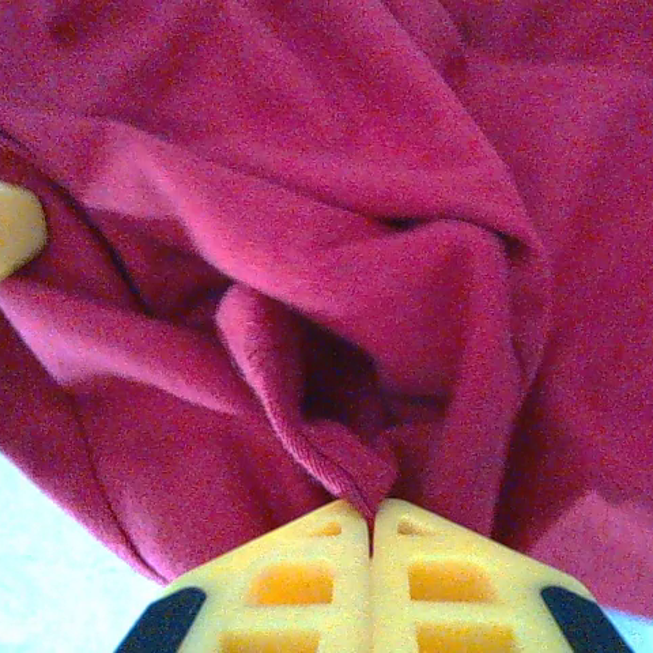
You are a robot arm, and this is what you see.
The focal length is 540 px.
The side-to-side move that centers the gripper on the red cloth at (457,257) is 1.9 centimetres to the right.
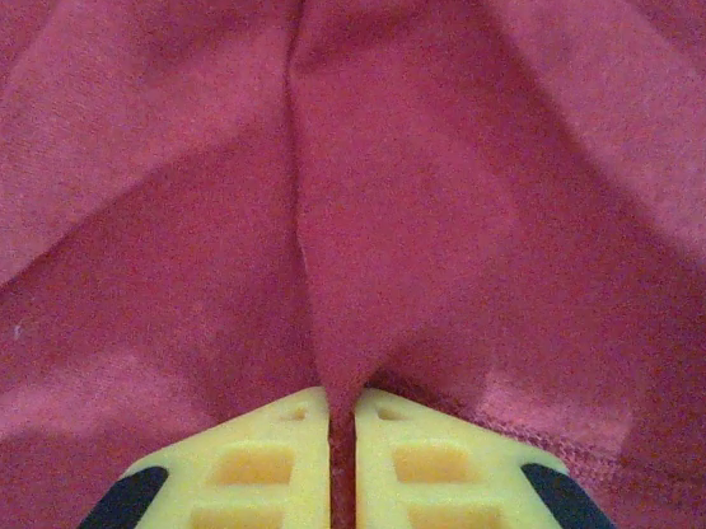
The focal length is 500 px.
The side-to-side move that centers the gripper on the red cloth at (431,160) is 2.0 centimetres to the right.
